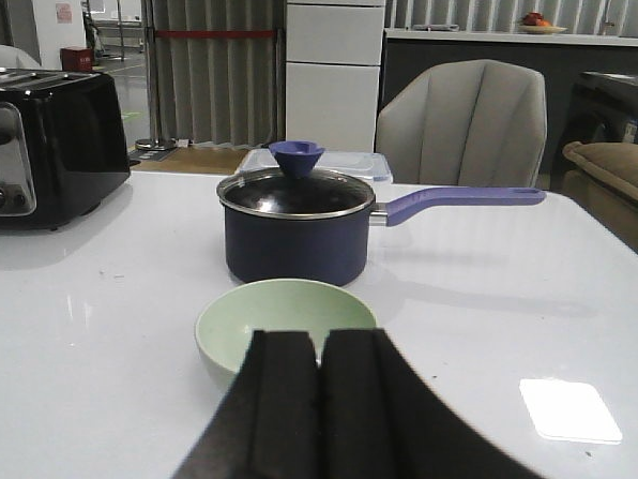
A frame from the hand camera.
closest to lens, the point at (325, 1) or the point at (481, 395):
The point at (481, 395).
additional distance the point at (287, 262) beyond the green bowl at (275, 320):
8 cm.
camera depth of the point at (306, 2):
324 cm.
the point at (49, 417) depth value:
38 cm.
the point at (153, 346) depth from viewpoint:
46 cm.
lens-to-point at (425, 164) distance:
166 cm.
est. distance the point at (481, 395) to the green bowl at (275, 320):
18 cm.
